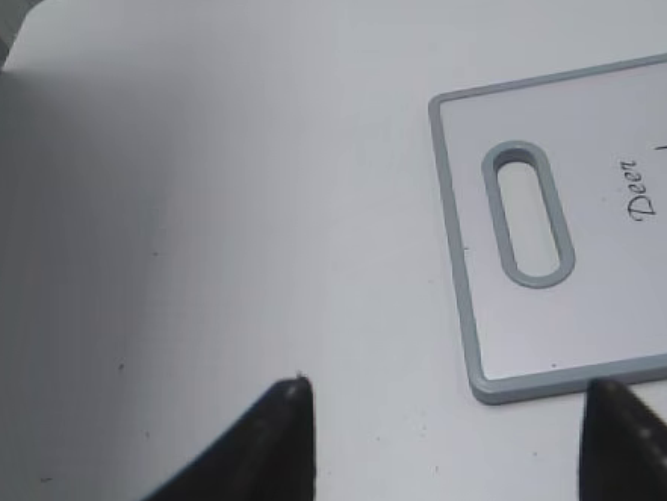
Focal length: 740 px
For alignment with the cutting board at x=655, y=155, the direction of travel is right.
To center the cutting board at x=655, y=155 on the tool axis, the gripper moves 129 millimetres right and 41 millimetres down.
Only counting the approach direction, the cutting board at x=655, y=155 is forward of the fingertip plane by 326 millimetres.
